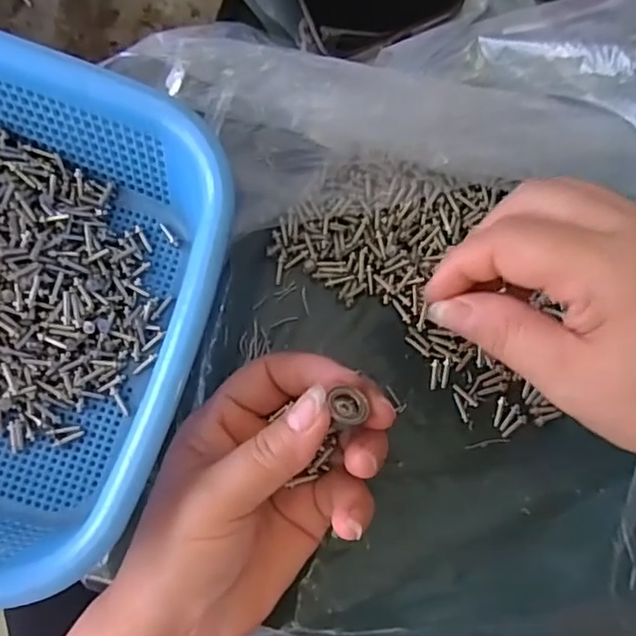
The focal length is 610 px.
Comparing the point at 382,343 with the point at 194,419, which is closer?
the point at 194,419

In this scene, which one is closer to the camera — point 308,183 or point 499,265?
point 499,265

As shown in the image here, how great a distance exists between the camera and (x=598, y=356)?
0.706 feet

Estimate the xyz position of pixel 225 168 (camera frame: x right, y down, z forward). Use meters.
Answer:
(-0.037, -0.057, 0.246)

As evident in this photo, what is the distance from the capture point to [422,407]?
307mm

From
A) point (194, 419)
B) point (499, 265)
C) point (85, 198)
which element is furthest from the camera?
point (85, 198)

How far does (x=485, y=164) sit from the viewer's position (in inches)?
11.06

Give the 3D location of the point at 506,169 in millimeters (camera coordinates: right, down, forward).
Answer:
(81, -63, 281)

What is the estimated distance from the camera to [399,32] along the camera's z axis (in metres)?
0.32

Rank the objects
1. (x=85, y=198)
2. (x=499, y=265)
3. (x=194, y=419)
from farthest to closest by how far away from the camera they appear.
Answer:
(x=85, y=198) > (x=194, y=419) > (x=499, y=265)

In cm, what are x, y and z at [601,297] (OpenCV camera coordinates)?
(9.3, -0.5, 21.0)

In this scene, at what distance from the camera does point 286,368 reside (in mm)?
258

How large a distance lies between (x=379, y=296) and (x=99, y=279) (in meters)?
0.14

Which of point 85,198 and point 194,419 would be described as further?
point 85,198

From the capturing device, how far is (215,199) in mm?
244

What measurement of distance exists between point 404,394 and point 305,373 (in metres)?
0.08

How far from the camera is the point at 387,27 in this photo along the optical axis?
12.75 inches

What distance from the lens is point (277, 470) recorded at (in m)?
0.23

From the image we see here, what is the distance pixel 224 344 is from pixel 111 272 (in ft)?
0.21

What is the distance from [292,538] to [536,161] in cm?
19.5

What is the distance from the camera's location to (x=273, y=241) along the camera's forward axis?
1.034 feet
